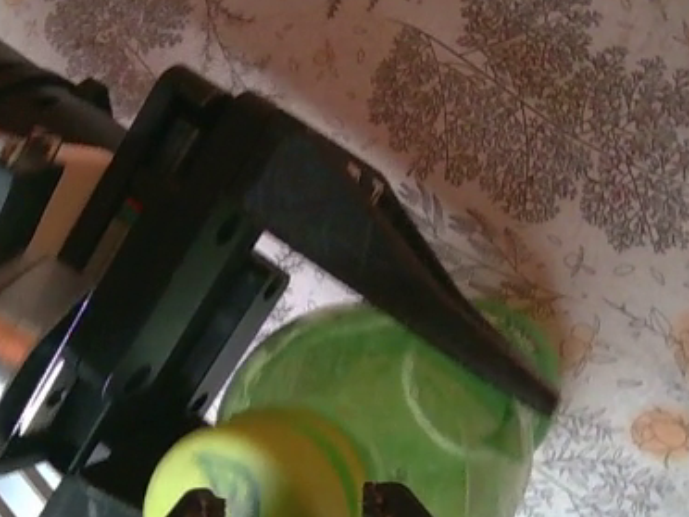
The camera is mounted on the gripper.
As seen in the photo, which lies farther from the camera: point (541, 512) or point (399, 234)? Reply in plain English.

Point (541, 512).

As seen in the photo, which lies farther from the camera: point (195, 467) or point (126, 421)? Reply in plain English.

Point (126, 421).

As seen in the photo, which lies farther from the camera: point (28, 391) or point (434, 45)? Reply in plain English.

Point (434, 45).

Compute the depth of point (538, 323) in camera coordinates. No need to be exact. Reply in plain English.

It's about 307 mm away.

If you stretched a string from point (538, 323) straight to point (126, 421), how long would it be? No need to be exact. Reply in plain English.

~191 mm

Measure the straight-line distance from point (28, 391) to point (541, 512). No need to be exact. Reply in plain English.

Straight line: 223 mm.

